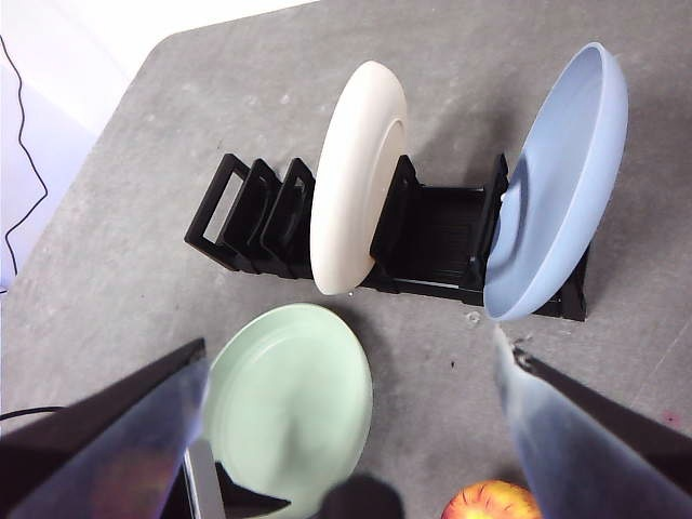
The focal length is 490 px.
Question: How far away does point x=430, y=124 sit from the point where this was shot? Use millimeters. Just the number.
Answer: 553

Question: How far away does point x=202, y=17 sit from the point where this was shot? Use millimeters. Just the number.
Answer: 898

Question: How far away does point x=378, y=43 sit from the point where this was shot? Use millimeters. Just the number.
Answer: 659

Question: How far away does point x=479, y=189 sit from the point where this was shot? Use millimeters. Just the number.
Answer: 463

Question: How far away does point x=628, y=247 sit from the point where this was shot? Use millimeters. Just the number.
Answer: 395

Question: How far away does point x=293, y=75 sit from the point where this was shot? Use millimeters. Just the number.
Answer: 716

